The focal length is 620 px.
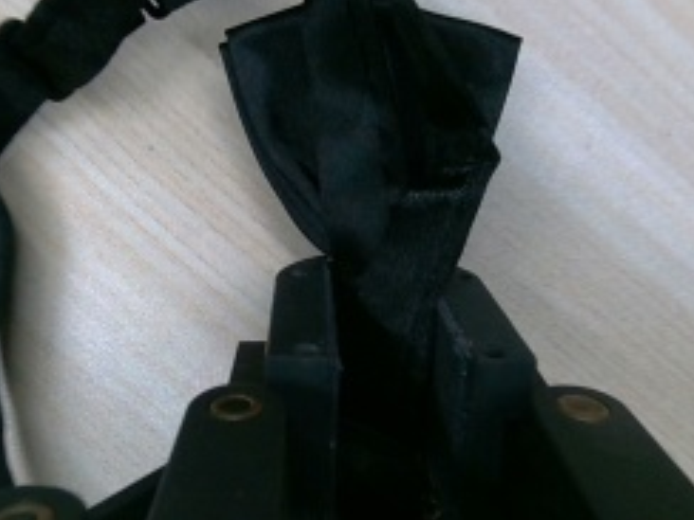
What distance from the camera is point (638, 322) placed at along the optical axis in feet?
0.392

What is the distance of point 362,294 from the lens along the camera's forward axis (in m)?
0.088

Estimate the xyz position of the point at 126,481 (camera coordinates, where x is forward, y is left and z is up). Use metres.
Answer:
(0.115, 0.042, -0.042)

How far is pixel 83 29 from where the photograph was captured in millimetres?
108

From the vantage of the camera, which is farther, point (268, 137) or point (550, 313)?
point (550, 313)

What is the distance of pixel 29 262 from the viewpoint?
0.377ft

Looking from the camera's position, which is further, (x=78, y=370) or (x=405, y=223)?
(x=78, y=370)

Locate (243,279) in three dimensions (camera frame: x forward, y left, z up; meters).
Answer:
(0.116, 0.020, -0.004)

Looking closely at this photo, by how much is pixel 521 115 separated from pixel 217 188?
0.194ft

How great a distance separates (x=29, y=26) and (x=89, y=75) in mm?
12

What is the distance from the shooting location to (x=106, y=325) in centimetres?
11.5

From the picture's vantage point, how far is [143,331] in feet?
0.379

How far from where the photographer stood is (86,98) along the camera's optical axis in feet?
0.378

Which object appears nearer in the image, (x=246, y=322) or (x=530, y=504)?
(x=530, y=504)

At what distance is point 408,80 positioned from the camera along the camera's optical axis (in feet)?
0.262

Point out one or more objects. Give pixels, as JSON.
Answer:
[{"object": "black bow tie", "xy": [376, 132]}]

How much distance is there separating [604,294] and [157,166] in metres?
0.088

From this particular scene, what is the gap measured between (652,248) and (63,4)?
116 millimetres
